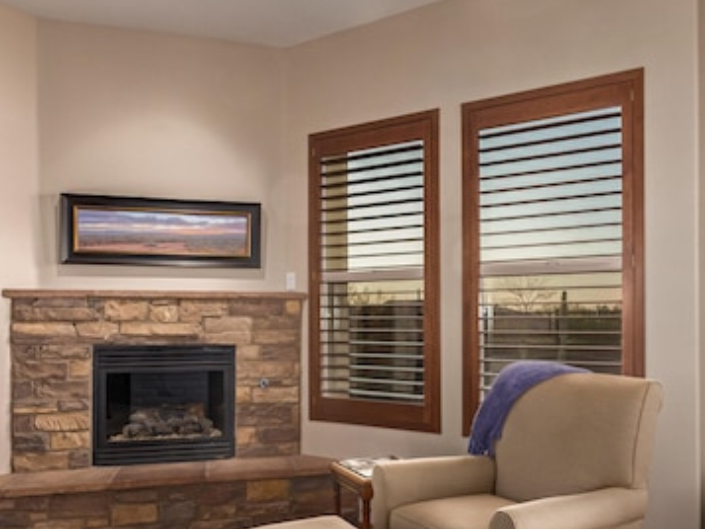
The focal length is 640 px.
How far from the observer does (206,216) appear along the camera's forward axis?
420 centimetres

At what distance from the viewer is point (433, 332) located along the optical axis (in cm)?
374

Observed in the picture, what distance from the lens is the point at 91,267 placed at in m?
4.04

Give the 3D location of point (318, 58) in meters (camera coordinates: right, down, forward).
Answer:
(-0.22, -1.34, 4.37)

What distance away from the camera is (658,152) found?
3.12m

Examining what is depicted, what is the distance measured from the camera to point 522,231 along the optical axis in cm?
348

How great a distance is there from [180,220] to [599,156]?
98.7 inches

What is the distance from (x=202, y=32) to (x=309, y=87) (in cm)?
75

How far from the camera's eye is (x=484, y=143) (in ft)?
12.0

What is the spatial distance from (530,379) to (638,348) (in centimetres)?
61

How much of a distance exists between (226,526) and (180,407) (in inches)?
32.0

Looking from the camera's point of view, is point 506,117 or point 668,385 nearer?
point 668,385

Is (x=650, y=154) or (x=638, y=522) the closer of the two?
(x=638, y=522)

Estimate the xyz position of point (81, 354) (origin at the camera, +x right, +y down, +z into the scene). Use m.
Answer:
(-1.63, 0.55, 3.90)

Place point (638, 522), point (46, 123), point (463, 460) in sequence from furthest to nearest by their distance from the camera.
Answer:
point (46, 123), point (463, 460), point (638, 522)

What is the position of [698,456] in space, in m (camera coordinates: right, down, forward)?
(1.63, 0.91, 2.92)

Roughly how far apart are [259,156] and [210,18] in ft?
2.86

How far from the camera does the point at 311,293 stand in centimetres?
426

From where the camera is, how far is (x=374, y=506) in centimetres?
268

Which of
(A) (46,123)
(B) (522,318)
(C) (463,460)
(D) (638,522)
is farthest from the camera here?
(A) (46,123)

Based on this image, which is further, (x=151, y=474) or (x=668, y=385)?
(x=151, y=474)

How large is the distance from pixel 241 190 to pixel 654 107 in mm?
2506

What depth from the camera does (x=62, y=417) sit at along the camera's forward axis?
3.85 meters
